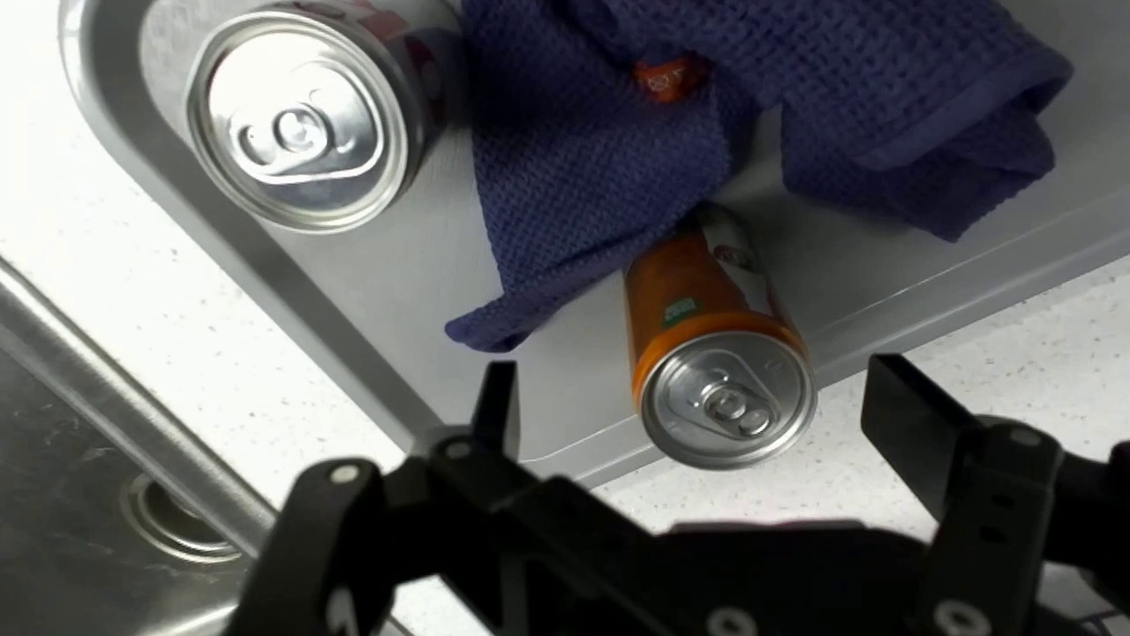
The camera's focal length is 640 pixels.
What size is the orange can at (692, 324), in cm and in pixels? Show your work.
True size ≈ 8.4 cm
Edge pixels: (653, 247), (762, 460)
Apparent size = √((762 − 653)² + (460 − 247)²) = 239 px
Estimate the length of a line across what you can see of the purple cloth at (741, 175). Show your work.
True size ≈ 19.0 cm
Edge pixels: (476, 175), (1043, 175)
Apparent size = 1043 − 476 = 567 px
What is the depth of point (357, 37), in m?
0.15
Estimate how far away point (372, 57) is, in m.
0.15
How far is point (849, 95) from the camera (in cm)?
16.5
